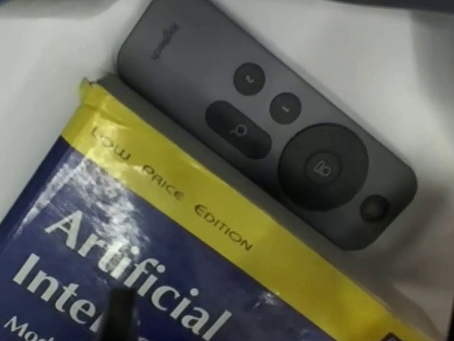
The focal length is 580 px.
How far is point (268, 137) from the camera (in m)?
0.247
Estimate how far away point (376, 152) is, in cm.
24.9
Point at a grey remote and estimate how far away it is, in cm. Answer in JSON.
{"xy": [197, 66], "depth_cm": 23.8}
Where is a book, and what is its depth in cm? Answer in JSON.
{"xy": [126, 217], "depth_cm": 22.4}
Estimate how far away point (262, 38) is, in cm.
23.8
